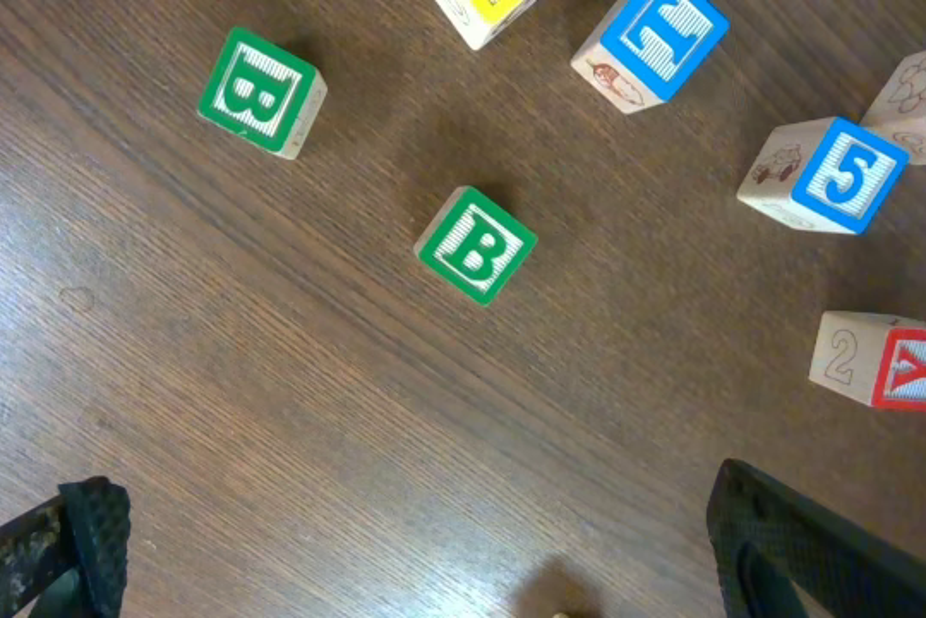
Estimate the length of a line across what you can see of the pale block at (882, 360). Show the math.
True span ~ 3.3 cm
Endpoints: (878, 407), (886, 317)
Span in the image = sqrt((886 - 878)**2 + (407 - 317)**2) = 90 px
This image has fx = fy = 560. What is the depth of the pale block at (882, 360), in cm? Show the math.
Distance from the camera = focal length * true span / span in the image = 560 * 3.3 / 90 = 20.5 cm
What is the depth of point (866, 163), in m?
0.182
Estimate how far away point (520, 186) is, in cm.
21.4
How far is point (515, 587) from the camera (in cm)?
24.8
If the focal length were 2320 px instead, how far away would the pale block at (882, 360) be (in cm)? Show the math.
Distance from the camera = focal length * true span / span in the image = 2320 * 3.3 / 90 = 85.1 cm
